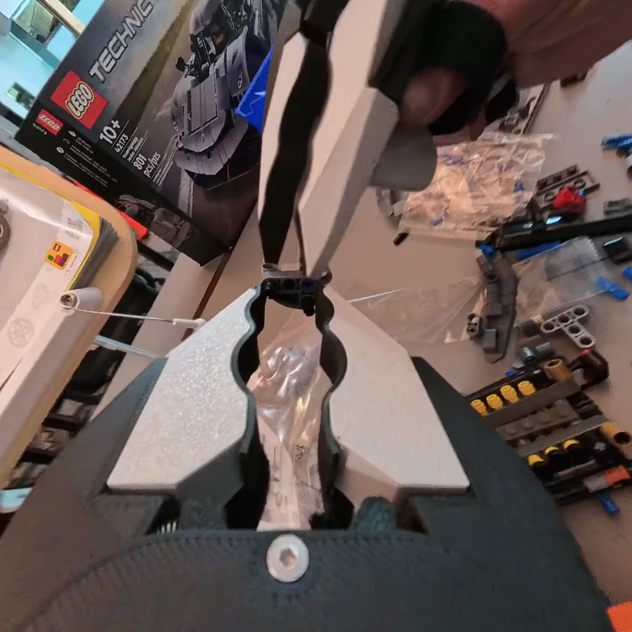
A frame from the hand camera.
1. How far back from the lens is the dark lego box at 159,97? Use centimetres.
About 39.7 centimetres.
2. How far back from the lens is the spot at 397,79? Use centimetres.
About 11.0 centimetres.
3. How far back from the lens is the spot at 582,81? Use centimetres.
About 27.6 centimetres.
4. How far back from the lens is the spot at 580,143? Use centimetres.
About 25.4 centimetres.
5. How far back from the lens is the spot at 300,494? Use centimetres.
About 21.7 centimetres.
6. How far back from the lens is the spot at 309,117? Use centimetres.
About 15.4 centimetres.
